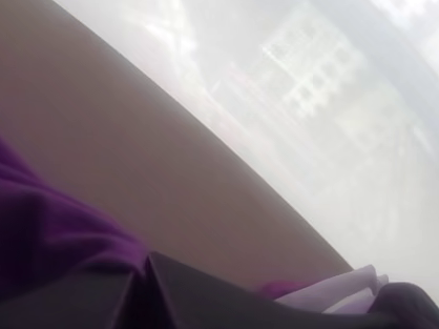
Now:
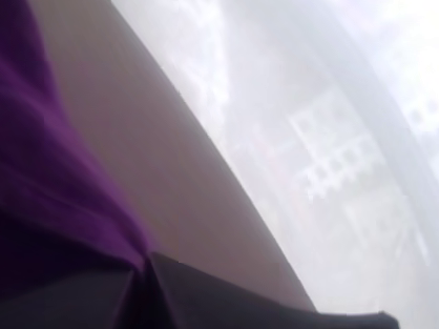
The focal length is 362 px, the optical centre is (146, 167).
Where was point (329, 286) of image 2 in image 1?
[338, 202]
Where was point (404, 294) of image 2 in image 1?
[416, 190]
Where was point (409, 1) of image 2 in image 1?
out of view
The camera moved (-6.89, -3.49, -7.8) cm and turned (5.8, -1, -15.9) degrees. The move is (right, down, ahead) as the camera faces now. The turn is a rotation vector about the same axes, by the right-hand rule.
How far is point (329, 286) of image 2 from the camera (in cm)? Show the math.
In image 1: (338, 202)
Lens distortion: too large to triangulate
Estimated depth: about 65.0 cm
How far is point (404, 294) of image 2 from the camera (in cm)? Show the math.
In image 1: (416, 190)
Lens distortion: too large to triangulate
Estimated depth: about 53.9 cm
